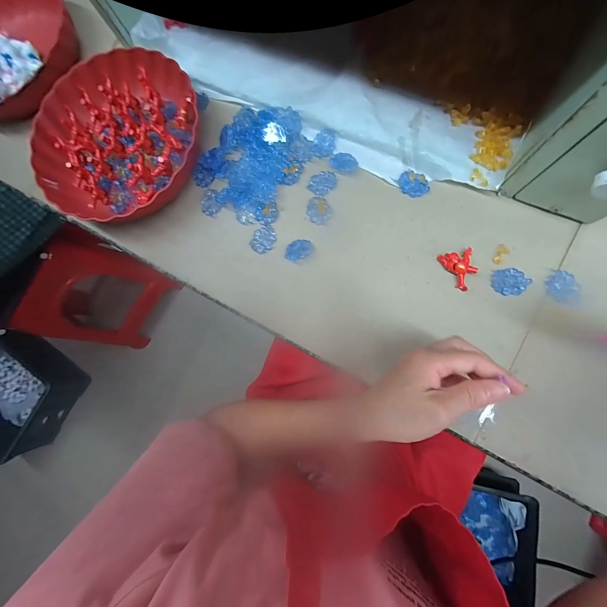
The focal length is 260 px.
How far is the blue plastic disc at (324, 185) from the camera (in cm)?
34.3
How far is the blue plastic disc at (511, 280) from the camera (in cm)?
29.7
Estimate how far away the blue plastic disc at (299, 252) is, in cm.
33.4
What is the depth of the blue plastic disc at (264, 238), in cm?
34.6
